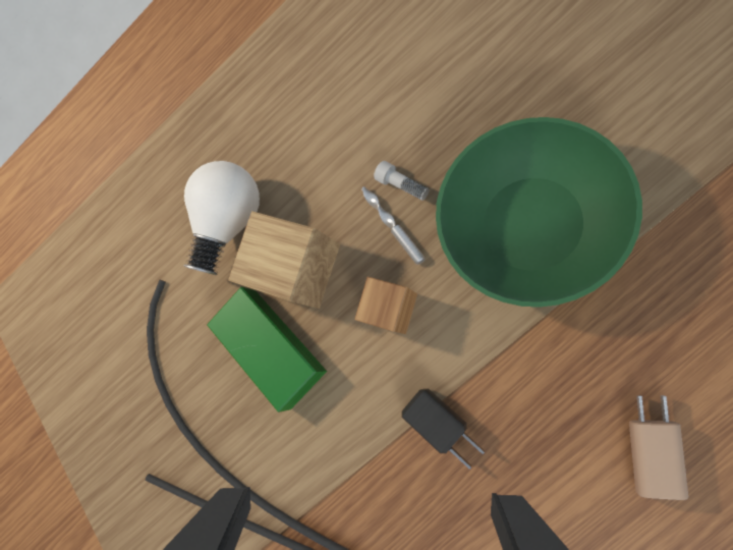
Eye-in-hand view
Query: At what distance from the camera does the spot at pixel (65, 370) appear?
Result: 43.7 centimeters.
Query: Where along the depth axis is the plug at (437, 423), counting from the camera?
Result: 32.0 centimeters.
Query: depth of the bowl at (539, 212)
Result: 33.7 centimeters.
Query: How far into the scene is the charger at (658, 456), counting from the camera?
Result: 28.4 centimeters.
Query: Tell me which of the spot at pixel (88, 308) and the spot at pixel (658, 306) is more distant from the lens.
Result: The spot at pixel (88, 308).
Query: Give me the depth of the block at (386, 306).
Result: 32.5 centimeters.
Query: the depth at the spot at pixel (687, 79)?
Result: 32.6 centimeters.
Query: Give the depth of the spot at pixel (681, 328) relative to the camera.
Result: 30.6 centimeters.
